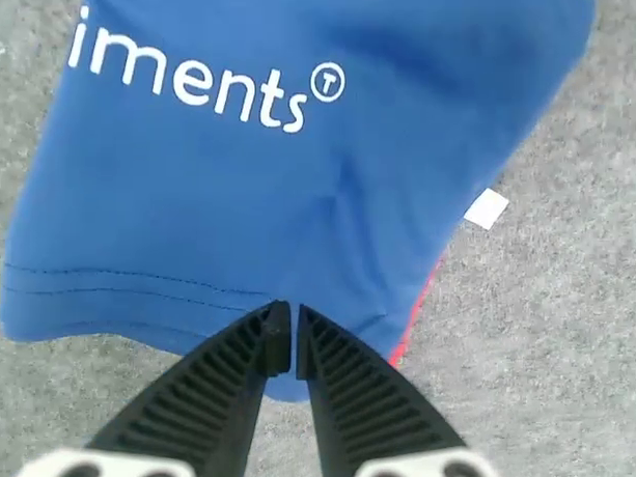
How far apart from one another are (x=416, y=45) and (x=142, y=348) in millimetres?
171

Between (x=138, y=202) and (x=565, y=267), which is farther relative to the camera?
(x=565, y=267)

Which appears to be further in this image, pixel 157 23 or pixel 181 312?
pixel 181 312

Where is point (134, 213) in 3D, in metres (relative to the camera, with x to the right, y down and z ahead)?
(-0.061, -0.008, 0.157)

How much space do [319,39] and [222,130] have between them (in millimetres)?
42

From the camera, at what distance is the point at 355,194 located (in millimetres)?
165

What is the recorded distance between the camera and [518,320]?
0.739 feet

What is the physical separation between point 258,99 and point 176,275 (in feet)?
0.222

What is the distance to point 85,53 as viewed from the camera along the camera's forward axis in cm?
13.7

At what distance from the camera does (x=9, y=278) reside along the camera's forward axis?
0.149 m

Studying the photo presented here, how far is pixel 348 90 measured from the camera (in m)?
0.155

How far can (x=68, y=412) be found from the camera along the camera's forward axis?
0.220m

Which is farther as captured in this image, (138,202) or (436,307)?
(436,307)

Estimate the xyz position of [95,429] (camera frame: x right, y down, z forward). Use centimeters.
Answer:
(-10.6, 9.1, 22.4)

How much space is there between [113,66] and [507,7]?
0.121 metres

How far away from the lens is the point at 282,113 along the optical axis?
157 millimetres

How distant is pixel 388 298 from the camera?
17.1 centimetres

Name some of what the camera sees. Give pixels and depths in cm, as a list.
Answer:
- blue shirt (292,168): 16.3 cm
